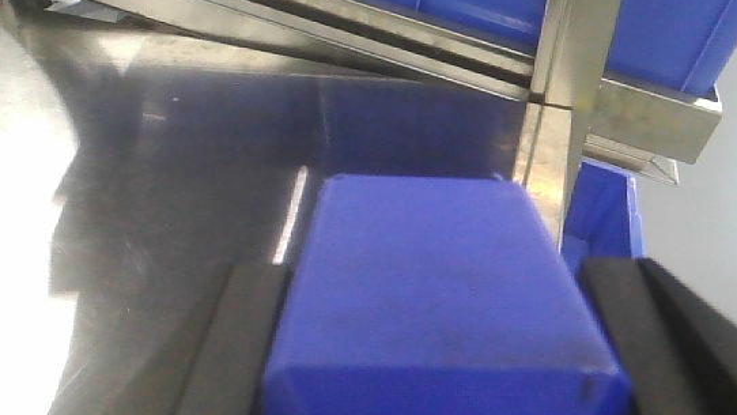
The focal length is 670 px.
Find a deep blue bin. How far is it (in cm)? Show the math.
Pixel: (439, 346)
Opposite edges: (280, 323), (596, 323)
Apparent size = 596 - 280 = 316 px
Actual size ~ 3.8 cm
Depth = focal length * actual size / apparent size = 670 * 3.8 / 316 = 8.1 cm
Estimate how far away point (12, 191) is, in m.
0.476
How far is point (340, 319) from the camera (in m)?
0.083
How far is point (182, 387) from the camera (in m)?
0.080
